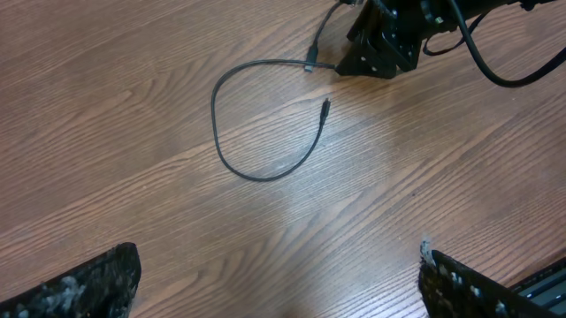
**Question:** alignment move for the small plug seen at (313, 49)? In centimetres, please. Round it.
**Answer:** 4 to the right, 3 up

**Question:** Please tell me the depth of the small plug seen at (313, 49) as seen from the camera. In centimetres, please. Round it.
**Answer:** 44

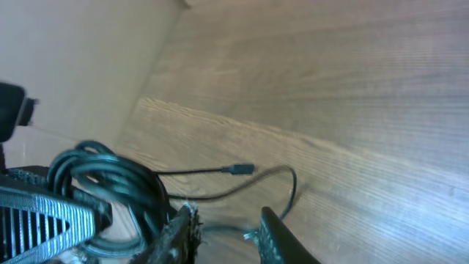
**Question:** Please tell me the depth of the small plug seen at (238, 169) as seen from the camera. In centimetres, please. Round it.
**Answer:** 46

